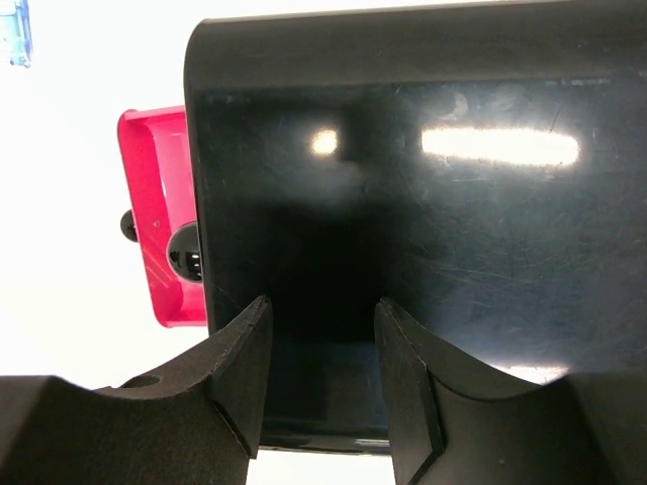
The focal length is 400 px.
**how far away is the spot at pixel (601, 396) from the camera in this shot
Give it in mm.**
Roughly 33 mm from the viewpoint.

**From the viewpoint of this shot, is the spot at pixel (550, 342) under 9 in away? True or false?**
True

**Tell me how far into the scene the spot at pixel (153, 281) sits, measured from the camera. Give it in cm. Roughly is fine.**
32 cm, roughly.

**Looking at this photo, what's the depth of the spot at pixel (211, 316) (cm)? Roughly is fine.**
Somewhere near 16 cm.

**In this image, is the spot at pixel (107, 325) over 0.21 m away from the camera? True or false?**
True

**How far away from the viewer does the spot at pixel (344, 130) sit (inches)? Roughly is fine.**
5 in or so.

